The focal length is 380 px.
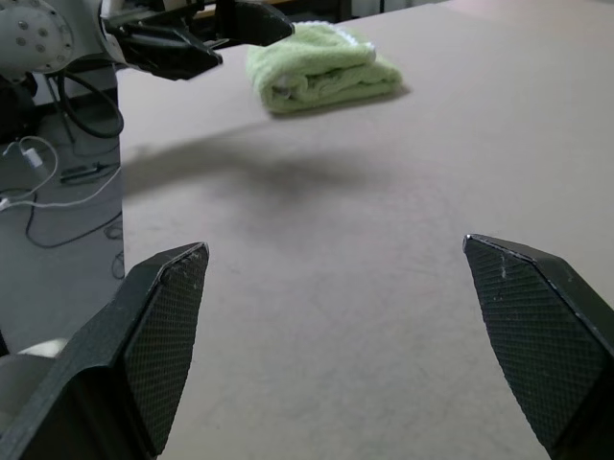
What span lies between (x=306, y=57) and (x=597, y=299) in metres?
0.378

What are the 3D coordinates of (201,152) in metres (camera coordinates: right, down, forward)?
(-0.099, -0.073, 0.366)

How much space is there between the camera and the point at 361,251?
0.778 feet

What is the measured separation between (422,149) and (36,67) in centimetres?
32.2

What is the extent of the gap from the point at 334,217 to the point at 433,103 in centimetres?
22.0

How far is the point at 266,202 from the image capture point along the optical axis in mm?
285

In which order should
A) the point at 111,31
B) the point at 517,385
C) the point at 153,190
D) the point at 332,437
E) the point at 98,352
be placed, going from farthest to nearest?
the point at 153,190 > the point at 111,31 > the point at 332,437 > the point at 517,385 > the point at 98,352

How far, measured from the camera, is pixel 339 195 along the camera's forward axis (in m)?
0.286

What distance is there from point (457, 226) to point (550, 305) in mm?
193

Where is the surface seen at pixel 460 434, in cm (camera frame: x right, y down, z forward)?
(6.3, 8.4, 15.4)

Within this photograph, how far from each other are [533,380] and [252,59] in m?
0.431

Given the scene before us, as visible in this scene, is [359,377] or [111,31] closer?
[359,377]

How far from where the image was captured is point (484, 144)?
0.328 metres

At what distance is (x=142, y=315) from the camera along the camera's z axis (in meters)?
0.065

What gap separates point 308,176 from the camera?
0.309 metres

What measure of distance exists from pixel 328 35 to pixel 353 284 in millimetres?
352

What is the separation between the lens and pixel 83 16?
0.934 ft

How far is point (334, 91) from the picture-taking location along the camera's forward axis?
0.412 m

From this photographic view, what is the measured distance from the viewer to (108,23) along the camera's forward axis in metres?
0.249

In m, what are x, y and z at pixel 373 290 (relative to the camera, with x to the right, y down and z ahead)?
(0.038, 0.035, 0.214)

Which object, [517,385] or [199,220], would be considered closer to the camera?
[517,385]

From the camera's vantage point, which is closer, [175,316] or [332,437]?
[175,316]

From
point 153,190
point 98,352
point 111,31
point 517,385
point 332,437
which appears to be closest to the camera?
point 98,352
